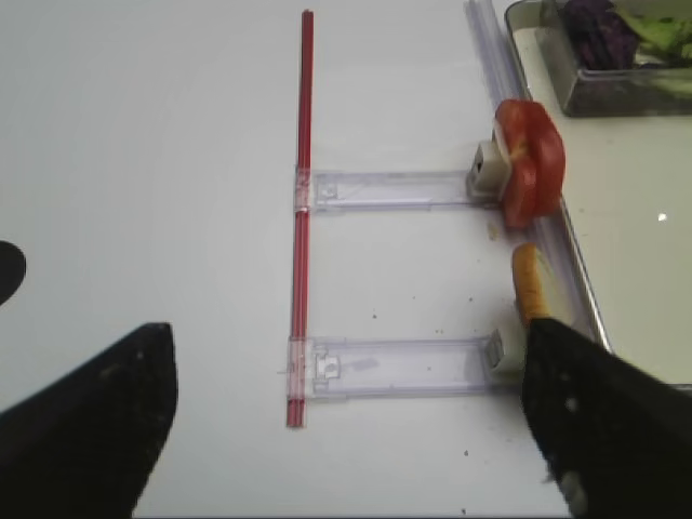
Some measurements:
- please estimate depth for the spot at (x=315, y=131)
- Maybe 44.2 centimeters.
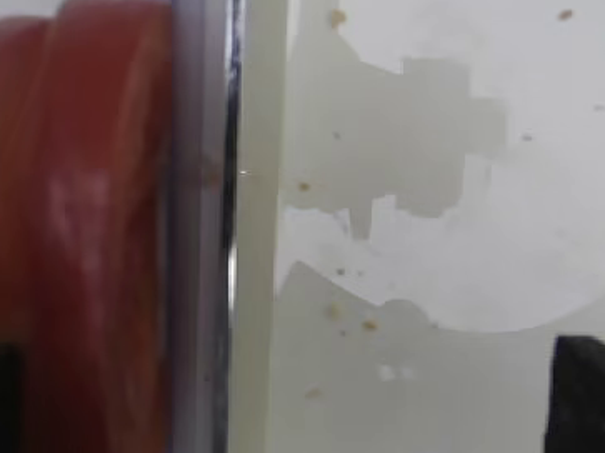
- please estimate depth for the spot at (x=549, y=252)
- Maybe 17.8 centimeters.
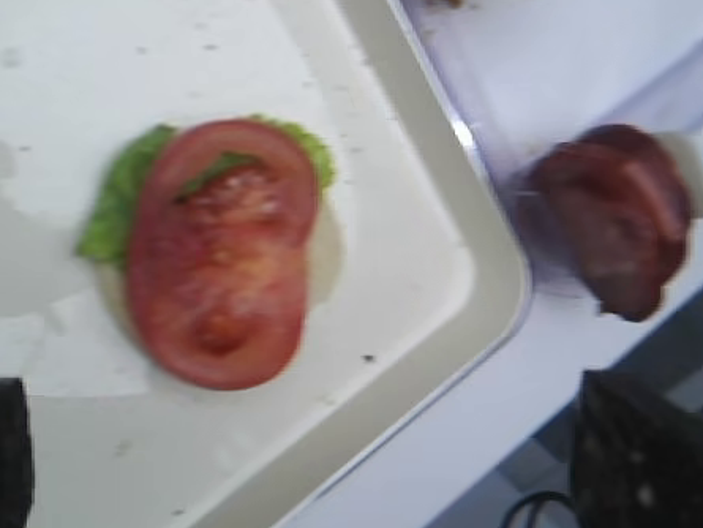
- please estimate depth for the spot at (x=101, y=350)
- Maybe 27.0 centimeters.
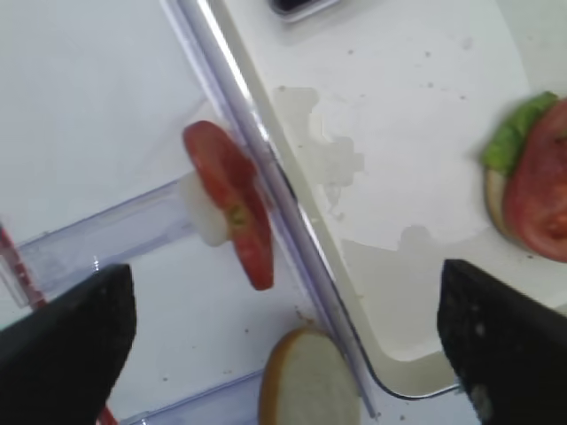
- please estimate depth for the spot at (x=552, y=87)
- Maybe 25.3 centimeters.
